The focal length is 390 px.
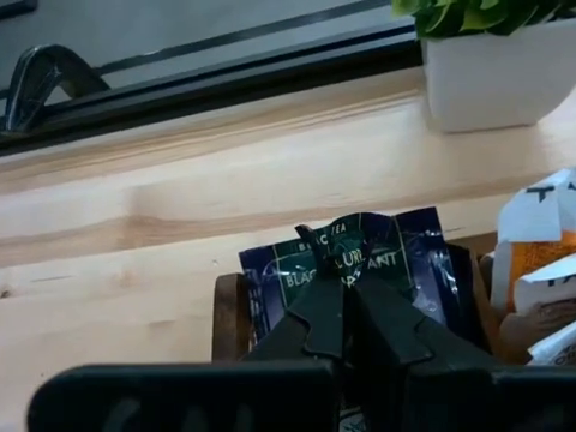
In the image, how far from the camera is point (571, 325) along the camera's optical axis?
81 millimetres

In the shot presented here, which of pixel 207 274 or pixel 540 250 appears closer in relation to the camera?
pixel 540 250

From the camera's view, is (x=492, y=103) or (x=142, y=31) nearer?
(x=492, y=103)

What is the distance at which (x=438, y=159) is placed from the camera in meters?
0.199

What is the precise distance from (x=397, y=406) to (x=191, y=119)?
0.786 ft

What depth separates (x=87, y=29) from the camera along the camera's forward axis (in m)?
1.800

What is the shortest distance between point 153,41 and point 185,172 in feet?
5.257

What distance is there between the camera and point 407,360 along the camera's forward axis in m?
0.058

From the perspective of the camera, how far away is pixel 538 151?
0.610 feet

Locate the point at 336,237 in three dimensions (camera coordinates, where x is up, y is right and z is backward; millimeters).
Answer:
(-6, 14, -109)

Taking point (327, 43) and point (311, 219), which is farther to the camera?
point (327, 43)

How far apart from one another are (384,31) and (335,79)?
0.040 m

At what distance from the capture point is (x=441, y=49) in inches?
5.95

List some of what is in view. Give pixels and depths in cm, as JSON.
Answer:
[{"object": "white pot", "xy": [505, 66], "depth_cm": 15.2}]

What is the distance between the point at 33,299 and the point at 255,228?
13.4cm

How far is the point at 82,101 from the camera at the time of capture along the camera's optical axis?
0.897 feet

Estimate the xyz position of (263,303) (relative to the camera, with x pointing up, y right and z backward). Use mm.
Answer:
(-24, -7, -110)

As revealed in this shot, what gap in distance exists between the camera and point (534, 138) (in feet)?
0.623
